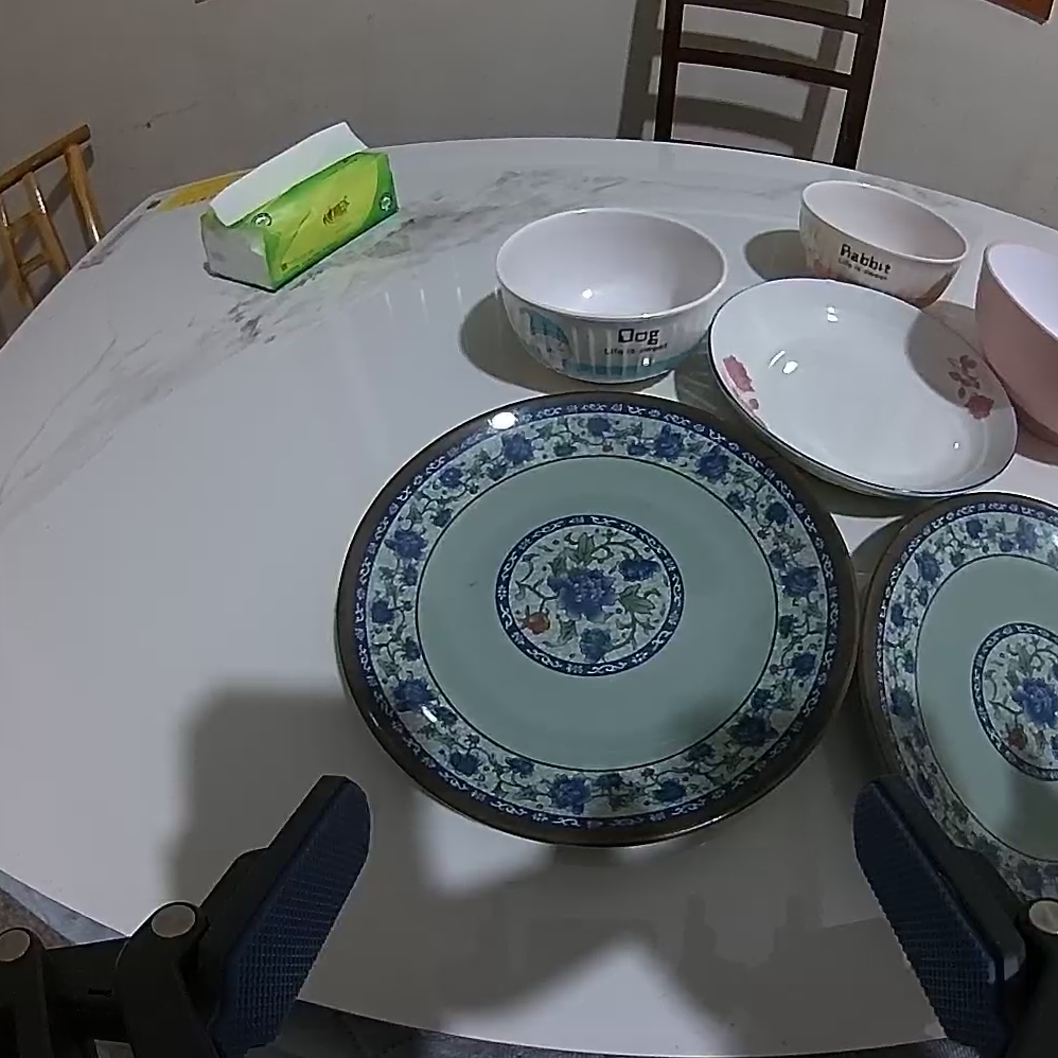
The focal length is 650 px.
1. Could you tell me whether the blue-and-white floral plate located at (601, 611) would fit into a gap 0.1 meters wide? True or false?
false
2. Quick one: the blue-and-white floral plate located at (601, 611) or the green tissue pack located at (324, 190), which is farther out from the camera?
the green tissue pack
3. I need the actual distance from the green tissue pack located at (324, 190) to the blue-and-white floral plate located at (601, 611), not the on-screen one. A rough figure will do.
roughly 0.38 meters
